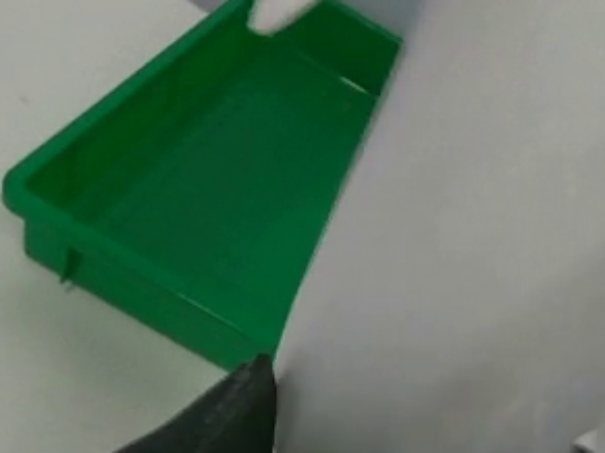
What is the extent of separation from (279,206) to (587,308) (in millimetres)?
520

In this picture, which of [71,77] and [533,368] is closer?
[533,368]

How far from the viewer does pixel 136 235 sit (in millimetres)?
556

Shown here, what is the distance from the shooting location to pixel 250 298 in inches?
21.80

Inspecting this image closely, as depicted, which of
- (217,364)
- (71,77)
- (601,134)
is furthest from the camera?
(71,77)

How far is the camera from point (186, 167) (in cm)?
61.6

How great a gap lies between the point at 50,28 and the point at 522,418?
63.3 centimetres

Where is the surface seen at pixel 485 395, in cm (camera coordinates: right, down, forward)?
(2.6, 2.4, 11.1)

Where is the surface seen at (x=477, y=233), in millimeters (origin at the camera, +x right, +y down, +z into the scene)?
(24, 1, 111)

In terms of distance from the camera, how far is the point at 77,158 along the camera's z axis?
0.527 m

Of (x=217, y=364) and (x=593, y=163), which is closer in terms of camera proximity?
(x=593, y=163)

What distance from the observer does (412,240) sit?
0.118 metres

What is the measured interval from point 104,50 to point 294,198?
195 mm

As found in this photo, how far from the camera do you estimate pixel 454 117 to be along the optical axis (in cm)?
11.1

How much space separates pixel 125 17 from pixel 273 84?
13.3 cm

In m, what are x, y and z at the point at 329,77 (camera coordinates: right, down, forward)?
(0.026, -0.134, 0.752)

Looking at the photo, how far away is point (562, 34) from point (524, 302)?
35mm

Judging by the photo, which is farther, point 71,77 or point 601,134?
point 71,77

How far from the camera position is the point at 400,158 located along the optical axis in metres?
0.118

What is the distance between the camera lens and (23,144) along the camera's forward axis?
1.911 feet

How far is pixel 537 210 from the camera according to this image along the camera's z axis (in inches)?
4.14

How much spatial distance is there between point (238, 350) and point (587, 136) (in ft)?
1.294

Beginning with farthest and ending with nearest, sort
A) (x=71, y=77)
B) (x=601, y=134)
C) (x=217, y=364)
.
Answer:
(x=71, y=77) > (x=217, y=364) > (x=601, y=134)
